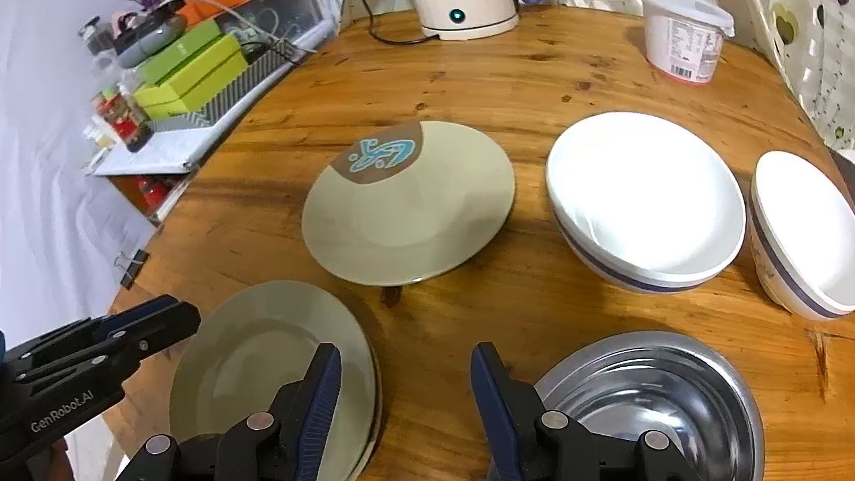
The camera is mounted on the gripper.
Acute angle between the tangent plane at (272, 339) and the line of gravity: 80 deg
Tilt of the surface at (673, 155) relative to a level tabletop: 44 deg
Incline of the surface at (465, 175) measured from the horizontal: 15 deg
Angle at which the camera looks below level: 52 deg
